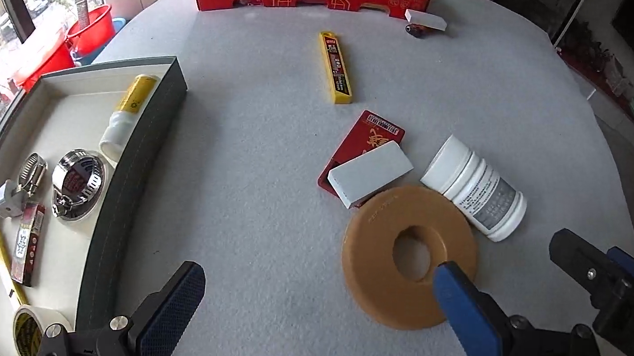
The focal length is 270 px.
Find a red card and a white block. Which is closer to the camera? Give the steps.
Red card: pixel (371, 130), depth ~ 18.2 cm
White block: pixel (366, 174), depth ~ 15.5 cm
Comparison: 15.5 < 18.2
Closer: white block
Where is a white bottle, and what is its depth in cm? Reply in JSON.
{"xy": [458, 172], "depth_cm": 14.5}
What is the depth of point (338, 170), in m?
0.15
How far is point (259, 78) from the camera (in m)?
0.21
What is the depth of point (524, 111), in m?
0.23
